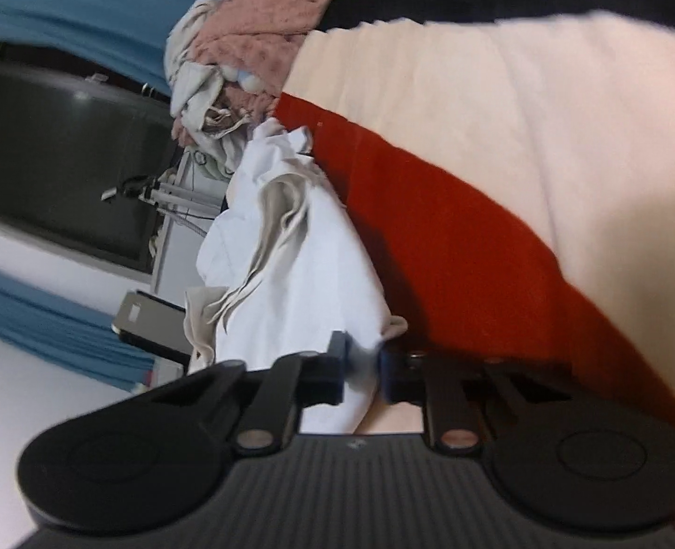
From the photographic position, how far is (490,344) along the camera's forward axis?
129 mm

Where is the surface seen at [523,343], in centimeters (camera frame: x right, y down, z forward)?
(7.0, 2.7, 11.8)

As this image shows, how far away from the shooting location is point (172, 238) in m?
1.641

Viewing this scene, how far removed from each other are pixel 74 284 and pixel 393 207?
2.110 m

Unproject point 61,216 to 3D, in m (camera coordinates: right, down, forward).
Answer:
(-1.566, -0.294, 1.492)

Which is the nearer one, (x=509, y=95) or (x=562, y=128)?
(x=562, y=128)

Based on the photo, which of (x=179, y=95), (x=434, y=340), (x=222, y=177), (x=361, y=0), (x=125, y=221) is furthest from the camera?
(x=125, y=221)

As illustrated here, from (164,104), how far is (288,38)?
0.958 metres

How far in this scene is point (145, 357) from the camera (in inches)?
70.94

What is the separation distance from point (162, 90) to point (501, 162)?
157.9 cm

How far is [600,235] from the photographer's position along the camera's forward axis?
0.099 metres

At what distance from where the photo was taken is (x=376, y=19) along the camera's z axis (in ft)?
1.037

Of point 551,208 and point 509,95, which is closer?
point 551,208

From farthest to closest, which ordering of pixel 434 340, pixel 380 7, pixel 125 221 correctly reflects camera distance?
pixel 125 221, pixel 380 7, pixel 434 340

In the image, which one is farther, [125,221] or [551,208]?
[125,221]

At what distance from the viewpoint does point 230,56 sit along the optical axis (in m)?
0.852

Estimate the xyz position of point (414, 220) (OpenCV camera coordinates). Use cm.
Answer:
(4.2, -3.0, 18.7)

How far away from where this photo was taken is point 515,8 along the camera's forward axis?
154 millimetres

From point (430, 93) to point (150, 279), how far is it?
1.932 meters

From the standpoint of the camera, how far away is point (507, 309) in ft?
0.419

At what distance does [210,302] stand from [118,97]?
169.9cm

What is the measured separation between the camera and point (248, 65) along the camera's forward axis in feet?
2.840

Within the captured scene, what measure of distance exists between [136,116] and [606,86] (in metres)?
1.879
